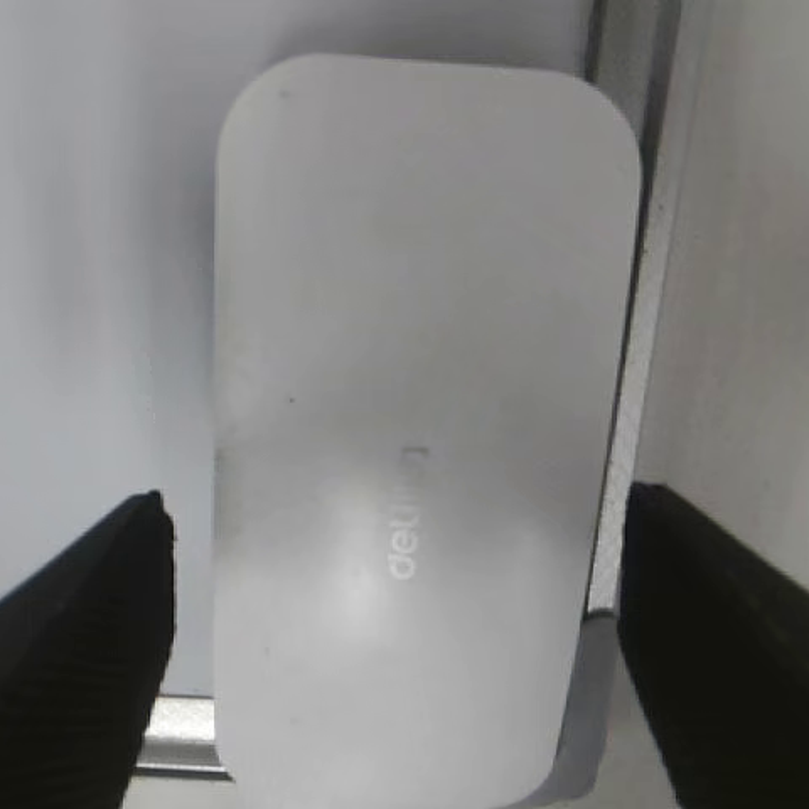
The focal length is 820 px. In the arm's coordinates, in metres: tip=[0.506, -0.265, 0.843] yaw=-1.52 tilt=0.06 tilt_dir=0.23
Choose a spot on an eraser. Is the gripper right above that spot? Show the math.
Eraser: pixel (423, 337)
Where the gripper would land: (393, 514)
Offset right in the picture ≈ 0.004 m
Offset up in the picture ≈ 0.028 m
Picture right, in the arm's axes = (cos(yaw), sin(yaw)) = (cos(-1.52), sin(-1.52)) = (0.051, -0.999)
Picture up, in the arm's axes = (-sin(yaw), cos(yaw)) = (0.999, 0.051)
Move = offset right × picture right + offset up × picture up = 0.004 × (0.051, -0.999) + 0.028 × (0.999, 0.051) = (0.028, -0.003) m
Goal = tip + move = (0.506, -0.265) + (0.028, -0.003) = (0.534, -0.268) m
Length of the move = √(0.028² + (-0.003)²) = 0.028 m
Lined up (within 0.02 m)? 0.028 ≥ 0.02, so no
